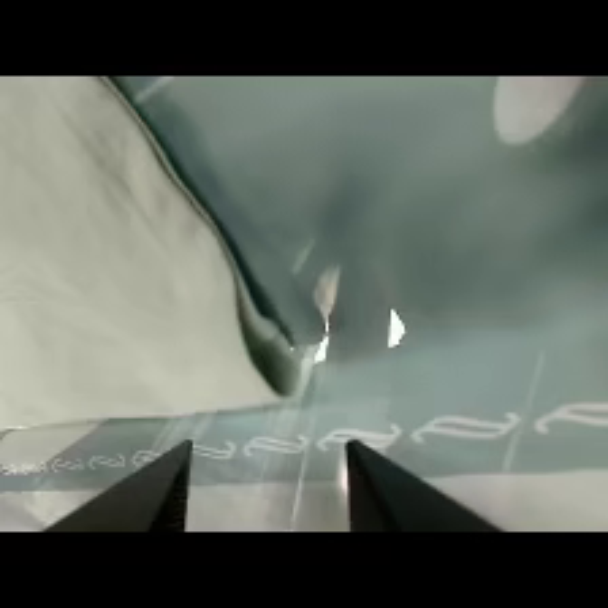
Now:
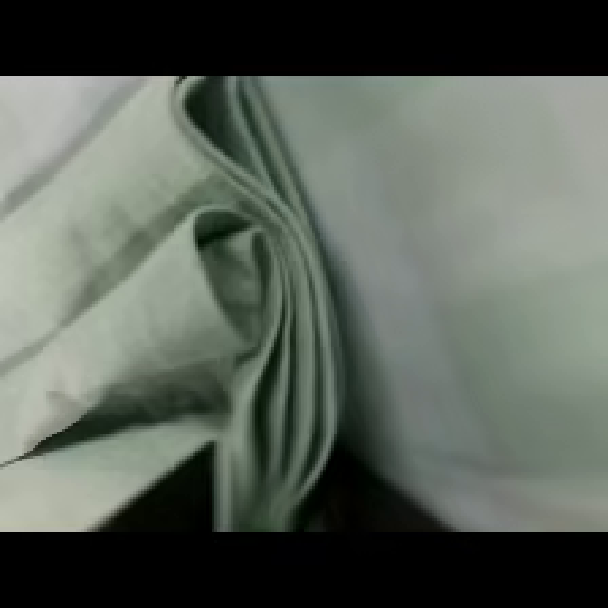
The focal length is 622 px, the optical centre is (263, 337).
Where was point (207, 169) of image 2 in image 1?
out of view
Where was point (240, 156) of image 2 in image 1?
out of view
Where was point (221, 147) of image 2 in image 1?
out of view
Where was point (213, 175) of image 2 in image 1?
out of view
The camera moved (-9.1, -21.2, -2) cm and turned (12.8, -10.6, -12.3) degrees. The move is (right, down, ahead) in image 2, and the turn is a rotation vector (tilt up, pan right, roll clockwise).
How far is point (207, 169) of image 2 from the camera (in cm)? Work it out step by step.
In image 1: out of view, so can't triangulate
Depth ≈ 14.1 cm
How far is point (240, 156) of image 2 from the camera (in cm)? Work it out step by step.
In image 1: out of view, so can't triangulate
Depth ≈ 14.0 cm
